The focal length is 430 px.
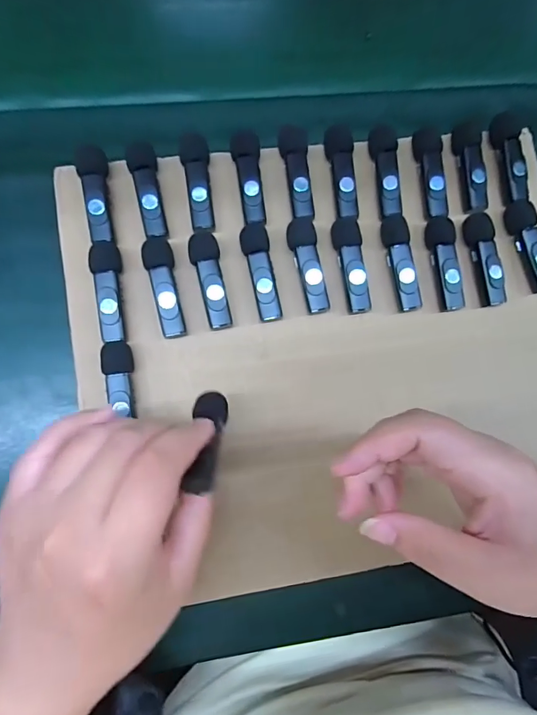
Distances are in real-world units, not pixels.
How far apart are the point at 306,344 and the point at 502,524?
159 millimetres

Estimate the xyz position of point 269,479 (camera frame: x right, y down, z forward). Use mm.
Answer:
(0, 83, 286)

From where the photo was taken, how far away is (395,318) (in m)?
0.299

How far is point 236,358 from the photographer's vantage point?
0.290m

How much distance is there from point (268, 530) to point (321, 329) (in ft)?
0.456

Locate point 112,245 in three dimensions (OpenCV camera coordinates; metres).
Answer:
(-0.102, -0.073, 0.280)

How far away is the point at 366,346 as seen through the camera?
29.8 cm

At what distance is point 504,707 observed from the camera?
0.221m

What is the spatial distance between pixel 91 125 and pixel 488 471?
35.0 centimetres

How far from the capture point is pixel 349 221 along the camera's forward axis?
29.3 cm

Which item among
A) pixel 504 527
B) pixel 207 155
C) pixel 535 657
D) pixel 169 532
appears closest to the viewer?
pixel 504 527

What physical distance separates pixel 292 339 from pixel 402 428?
0.125m

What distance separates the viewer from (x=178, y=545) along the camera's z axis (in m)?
0.197

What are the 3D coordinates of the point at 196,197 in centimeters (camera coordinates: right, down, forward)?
(-4.7, -10.5, 28.1)

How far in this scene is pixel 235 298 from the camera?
29.3cm

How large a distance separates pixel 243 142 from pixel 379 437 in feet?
0.721

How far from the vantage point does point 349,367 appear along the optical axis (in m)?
0.298

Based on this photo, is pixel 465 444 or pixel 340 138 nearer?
pixel 465 444

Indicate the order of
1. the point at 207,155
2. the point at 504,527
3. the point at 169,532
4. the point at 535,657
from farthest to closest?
the point at 207,155, the point at 535,657, the point at 169,532, the point at 504,527

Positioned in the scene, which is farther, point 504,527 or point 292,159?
point 292,159

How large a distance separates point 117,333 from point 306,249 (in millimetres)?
134

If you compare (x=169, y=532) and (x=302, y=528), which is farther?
(x=302, y=528)

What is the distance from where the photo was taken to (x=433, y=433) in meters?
0.177
